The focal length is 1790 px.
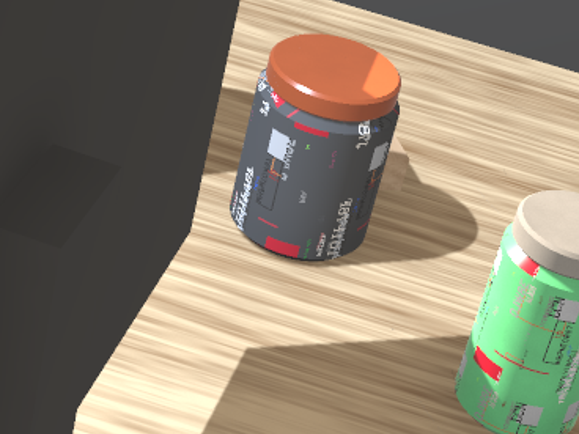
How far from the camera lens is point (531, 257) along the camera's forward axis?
92.0 cm

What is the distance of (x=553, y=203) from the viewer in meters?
0.944

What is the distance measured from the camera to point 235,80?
4.080 ft

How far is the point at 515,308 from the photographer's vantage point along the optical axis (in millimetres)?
933

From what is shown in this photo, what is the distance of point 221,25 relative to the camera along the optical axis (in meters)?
0.829

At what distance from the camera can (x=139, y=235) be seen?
80.2 cm

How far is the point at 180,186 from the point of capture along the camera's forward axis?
859 mm

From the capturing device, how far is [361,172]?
3.428 feet

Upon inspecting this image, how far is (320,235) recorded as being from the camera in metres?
1.061

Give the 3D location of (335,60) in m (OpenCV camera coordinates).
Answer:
(0.027, -0.092, 1.051)

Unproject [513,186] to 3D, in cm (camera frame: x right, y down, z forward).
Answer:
(15.0, -2.1, 120.3)

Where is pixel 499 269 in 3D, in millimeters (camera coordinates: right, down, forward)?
(110, 28, 942)

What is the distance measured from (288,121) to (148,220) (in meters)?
0.230
